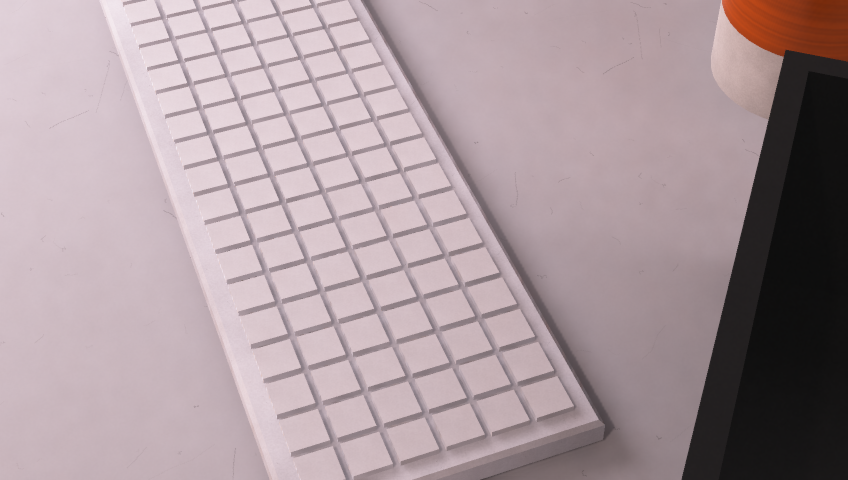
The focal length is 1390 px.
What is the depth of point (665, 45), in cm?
72.9
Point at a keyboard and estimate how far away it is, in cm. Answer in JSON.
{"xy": [342, 248], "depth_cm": 60.8}
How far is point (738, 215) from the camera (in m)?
0.643
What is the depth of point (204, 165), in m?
0.644
